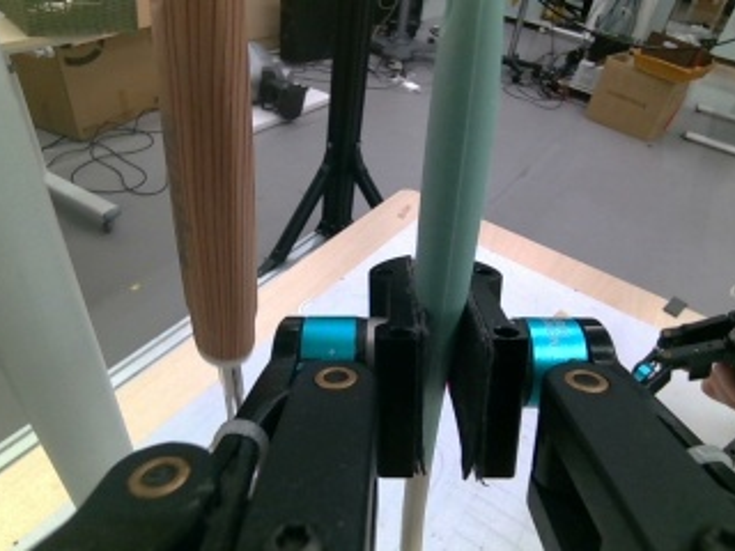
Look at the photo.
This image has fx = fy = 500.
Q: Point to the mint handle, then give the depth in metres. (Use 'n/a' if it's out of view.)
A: (458, 216), 0.08 metres
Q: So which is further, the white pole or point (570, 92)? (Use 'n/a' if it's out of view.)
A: Point (570, 92)
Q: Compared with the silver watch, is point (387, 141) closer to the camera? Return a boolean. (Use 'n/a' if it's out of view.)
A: n/a
